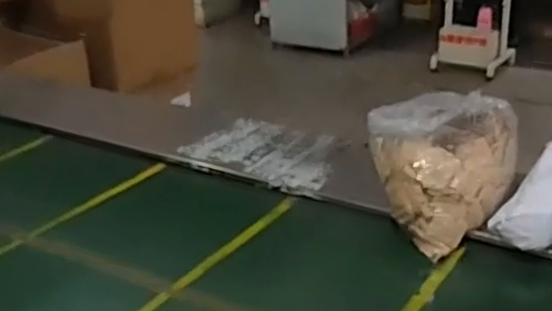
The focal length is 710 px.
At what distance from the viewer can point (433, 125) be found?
1216 millimetres

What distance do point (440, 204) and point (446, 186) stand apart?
3.2 centimetres

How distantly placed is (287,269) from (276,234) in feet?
0.265

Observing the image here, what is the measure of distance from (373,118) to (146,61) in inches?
70.03

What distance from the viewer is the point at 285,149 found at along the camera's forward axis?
1595 millimetres

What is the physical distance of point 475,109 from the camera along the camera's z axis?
1.258 m

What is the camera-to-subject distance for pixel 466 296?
122.3 centimetres

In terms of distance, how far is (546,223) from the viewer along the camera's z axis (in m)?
1.132

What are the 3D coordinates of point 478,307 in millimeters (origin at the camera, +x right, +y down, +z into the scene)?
(353, 265, 1214)

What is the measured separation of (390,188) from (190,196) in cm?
46.1

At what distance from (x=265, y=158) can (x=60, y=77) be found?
1.405m

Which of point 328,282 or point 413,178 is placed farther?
point 328,282

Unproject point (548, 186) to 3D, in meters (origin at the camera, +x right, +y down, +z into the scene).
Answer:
(0.458, 0.052, 1.168)

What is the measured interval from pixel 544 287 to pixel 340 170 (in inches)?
21.55

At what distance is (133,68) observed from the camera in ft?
9.405

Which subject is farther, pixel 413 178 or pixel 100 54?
pixel 100 54

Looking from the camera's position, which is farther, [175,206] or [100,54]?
[100,54]

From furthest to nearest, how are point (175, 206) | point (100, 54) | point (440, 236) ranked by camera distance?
1. point (100, 54)
2. point (175, 206)
3. point (440, 236)

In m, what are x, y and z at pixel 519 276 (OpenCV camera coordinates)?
(0.425, 0.211, 1.209)

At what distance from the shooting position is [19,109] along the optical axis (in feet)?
8.530

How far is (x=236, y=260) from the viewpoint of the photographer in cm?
158.4

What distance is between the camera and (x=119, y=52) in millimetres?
2803

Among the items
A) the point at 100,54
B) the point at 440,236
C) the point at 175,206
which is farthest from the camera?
the point at 100,54
